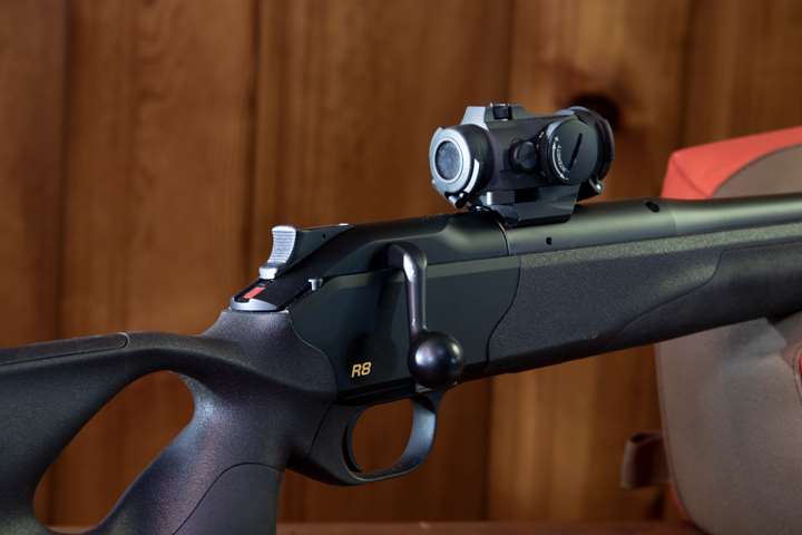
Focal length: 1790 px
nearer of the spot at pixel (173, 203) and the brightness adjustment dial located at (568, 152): brightness adjustment dial located at (568, 152)
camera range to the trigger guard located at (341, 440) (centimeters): 62.7
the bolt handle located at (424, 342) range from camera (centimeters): 60.5
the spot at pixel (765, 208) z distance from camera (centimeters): 73.2
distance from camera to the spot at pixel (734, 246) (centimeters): 72.4
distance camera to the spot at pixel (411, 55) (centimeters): 94.1
